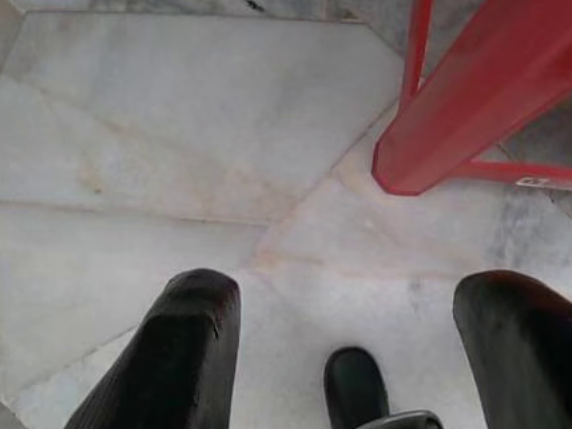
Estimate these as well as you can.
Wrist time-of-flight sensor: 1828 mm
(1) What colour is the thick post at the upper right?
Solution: Red
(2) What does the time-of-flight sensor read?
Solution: The time-of-flight sensor reads 1828 mm.
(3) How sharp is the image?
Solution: The image is somewhat soft and grainy, with little fine detail.
(4) Estimate how far from the lens the marble floor near column 161, row 138 is. Report lengths in centimeters.
Solution: 68.2
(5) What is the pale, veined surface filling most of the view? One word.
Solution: Floor
